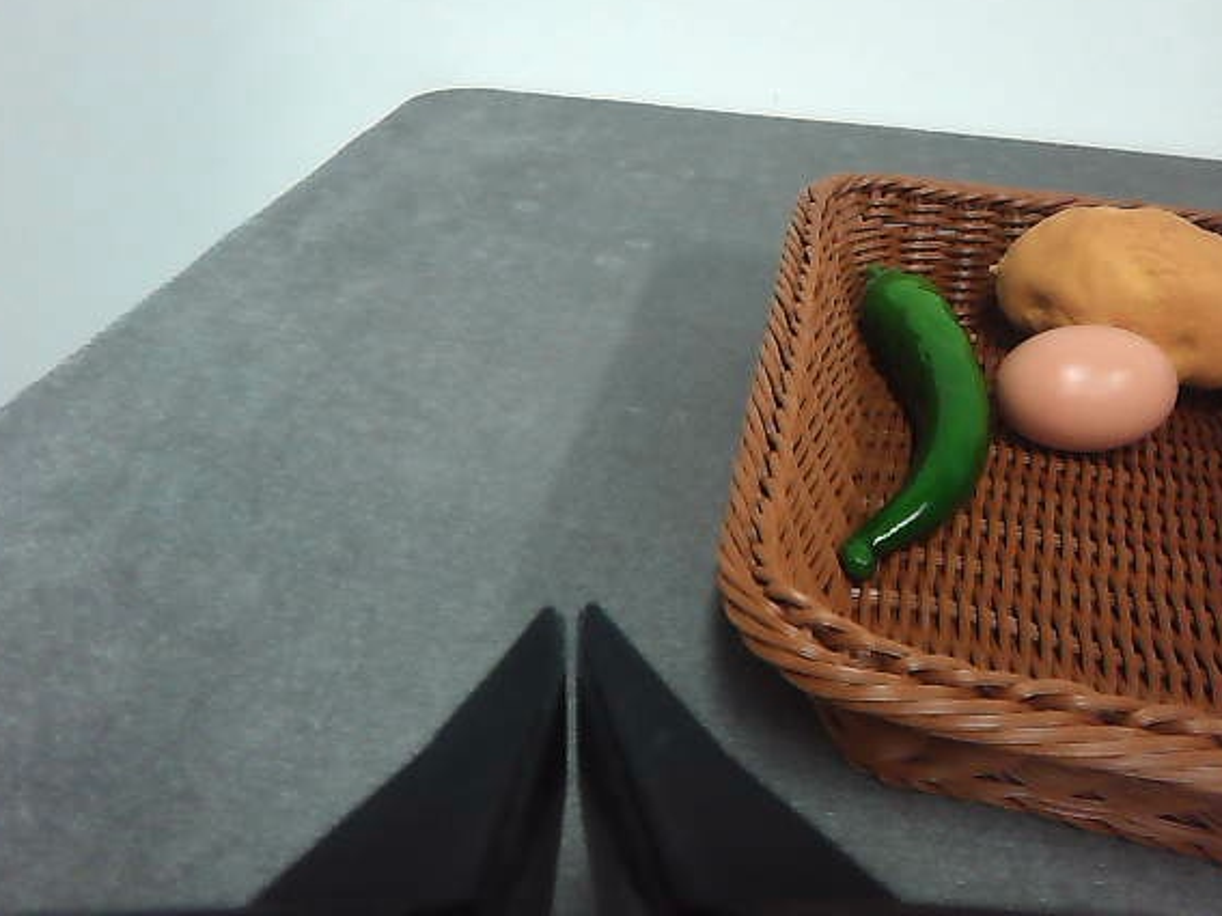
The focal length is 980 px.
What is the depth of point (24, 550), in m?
0.298
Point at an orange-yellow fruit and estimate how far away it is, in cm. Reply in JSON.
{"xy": [1126, 279], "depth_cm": 35.1}
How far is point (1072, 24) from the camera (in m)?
0.639
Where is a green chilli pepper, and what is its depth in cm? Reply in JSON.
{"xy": [934, 410], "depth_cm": 32.6}
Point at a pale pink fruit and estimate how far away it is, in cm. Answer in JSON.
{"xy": [1085, 386], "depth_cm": 32.4}
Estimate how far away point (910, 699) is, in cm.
19.3
